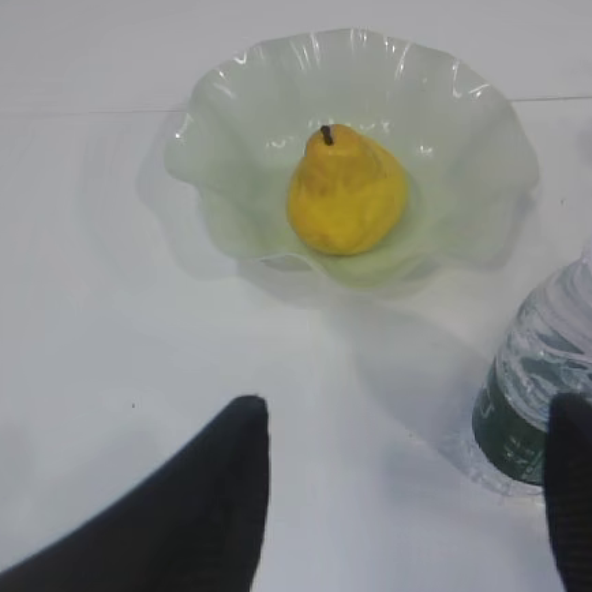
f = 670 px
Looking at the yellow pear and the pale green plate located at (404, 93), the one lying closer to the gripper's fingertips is the yellow pear.
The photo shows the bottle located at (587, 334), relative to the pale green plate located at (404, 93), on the right.
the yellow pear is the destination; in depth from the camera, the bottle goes farther
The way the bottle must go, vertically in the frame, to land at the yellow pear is up.
